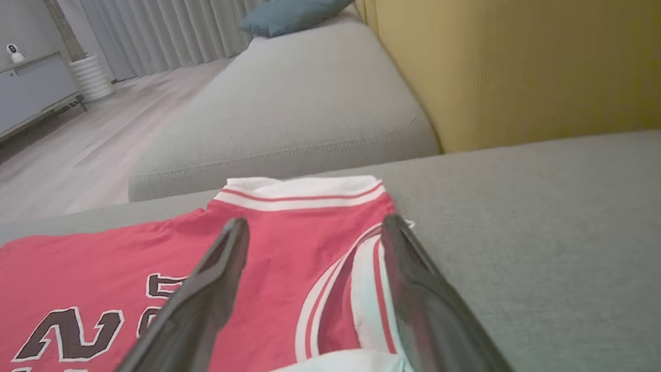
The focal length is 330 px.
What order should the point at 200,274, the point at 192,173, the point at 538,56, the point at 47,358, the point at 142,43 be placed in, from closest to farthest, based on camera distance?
the point at 200,274
the point at 47,358
the point at 538,56
the point at 192,173
the point at 142,43

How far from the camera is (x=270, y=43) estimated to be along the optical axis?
4.344ft

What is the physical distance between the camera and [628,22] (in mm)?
376

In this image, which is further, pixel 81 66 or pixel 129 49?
pixel 129 49

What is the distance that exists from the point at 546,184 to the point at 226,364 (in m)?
0.279

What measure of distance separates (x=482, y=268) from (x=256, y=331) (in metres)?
0.148

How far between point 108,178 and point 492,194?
5.259ft

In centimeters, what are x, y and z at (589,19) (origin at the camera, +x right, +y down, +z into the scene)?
(28.2, -18.2, 37.7)

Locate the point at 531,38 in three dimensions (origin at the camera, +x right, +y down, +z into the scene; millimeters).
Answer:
(228, -167, 394)

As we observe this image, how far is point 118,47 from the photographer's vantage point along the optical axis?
3.514 m

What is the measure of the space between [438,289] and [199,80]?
3.140 m

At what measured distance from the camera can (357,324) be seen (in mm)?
178

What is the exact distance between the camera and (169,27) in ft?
11.222

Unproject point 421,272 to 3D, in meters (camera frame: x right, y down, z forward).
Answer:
(0.023, 0.022, 0.085)

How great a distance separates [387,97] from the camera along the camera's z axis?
2.026 feet

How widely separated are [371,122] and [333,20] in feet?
4.023

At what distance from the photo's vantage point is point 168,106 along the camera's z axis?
231.8 centimetres

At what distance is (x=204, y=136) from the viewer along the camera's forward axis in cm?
59.8

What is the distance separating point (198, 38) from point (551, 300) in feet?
12.964

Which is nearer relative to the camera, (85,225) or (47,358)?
(47,358)

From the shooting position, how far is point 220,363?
0.184 meters

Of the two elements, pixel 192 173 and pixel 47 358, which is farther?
pixel 192 173

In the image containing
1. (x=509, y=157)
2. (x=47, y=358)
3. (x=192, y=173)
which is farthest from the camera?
(x=192, y=173)
